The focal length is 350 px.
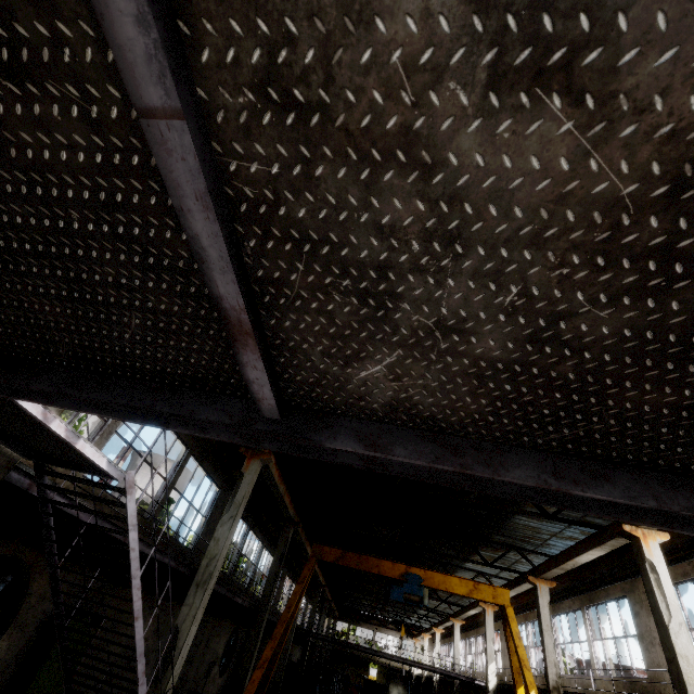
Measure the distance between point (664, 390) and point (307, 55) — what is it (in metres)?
1.59

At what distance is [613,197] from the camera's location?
864 millimetres

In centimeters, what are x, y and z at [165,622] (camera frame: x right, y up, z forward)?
(-691, -1049, 1320)

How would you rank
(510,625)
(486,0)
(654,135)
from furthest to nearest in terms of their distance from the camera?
(510,625), (654,135), (486,0)

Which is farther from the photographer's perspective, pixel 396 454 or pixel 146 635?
pixel 146 635

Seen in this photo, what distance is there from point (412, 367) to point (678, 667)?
12847 mm

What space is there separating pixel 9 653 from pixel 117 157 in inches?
461

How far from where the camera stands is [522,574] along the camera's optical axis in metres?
17.9

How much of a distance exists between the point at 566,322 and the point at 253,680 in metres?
18.1

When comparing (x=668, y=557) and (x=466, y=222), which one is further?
(x=668, y=557)

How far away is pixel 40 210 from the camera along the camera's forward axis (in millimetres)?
1300

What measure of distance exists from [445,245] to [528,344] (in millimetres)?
514

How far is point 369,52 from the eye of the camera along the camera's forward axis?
762mm

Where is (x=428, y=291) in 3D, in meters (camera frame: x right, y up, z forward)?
(0.28, 0.19, 1.19)

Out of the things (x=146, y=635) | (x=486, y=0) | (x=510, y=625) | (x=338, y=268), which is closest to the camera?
(x=486, y=0)

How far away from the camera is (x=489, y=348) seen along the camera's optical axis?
1.32 m

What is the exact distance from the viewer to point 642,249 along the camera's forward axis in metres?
0.94

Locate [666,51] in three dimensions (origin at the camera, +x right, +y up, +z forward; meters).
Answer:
(0.61, 0.57, 0.67)

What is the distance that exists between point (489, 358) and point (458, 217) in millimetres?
606

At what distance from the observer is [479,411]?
1.62 m

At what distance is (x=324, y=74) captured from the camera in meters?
0.81

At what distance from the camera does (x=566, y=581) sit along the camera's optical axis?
63.3 feet

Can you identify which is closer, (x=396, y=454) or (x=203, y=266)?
(x=203, y=266)
